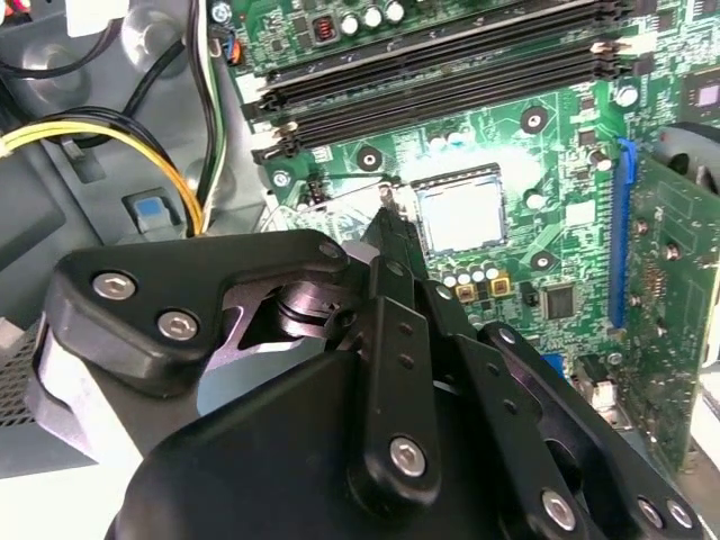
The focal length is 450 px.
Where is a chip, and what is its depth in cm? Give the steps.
Position in the image: (558, 298)
Opposite edges: (541, 304), (574, 300)
Size in the image = sqrt((574 - 541)^2 + (304 - 300)^2) = 33 px
Physical size ≈ 1.7 cm
Distance from the camera = focal length * physical size / size in the image = 450 * 1.7 / 33 = 23.2 cm
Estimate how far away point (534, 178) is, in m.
0.21
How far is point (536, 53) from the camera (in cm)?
18.1
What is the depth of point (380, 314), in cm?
9.4
